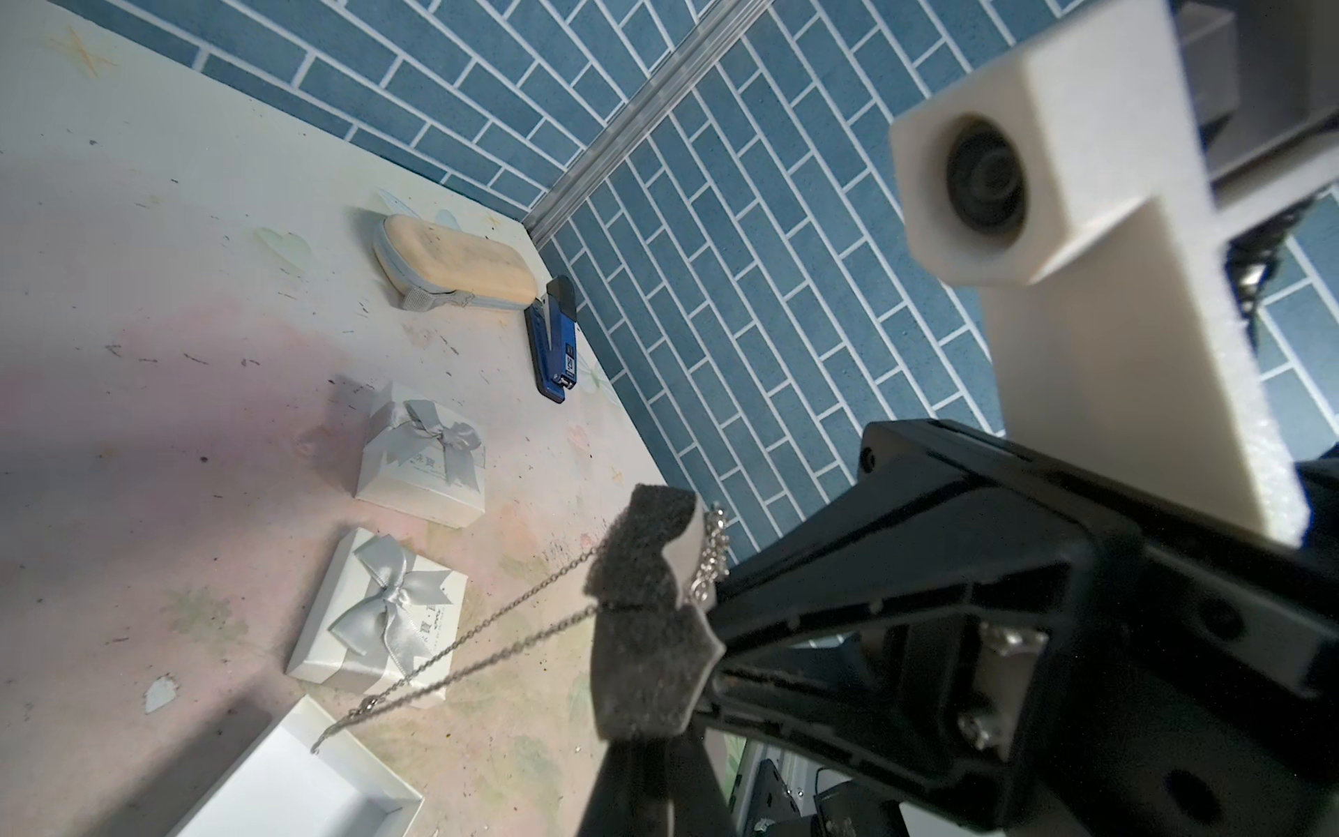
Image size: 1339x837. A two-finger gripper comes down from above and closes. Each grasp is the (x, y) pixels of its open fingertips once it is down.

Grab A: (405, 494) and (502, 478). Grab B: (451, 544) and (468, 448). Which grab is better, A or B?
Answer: B

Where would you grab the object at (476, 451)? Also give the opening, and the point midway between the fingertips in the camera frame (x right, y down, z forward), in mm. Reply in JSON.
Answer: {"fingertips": [[343, 485], [471, 531]], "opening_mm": 87, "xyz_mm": [-159, 38, 309]}

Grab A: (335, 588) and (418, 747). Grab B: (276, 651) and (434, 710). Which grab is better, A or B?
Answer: B

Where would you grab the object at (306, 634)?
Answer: [[287, 632], [449, 689]]

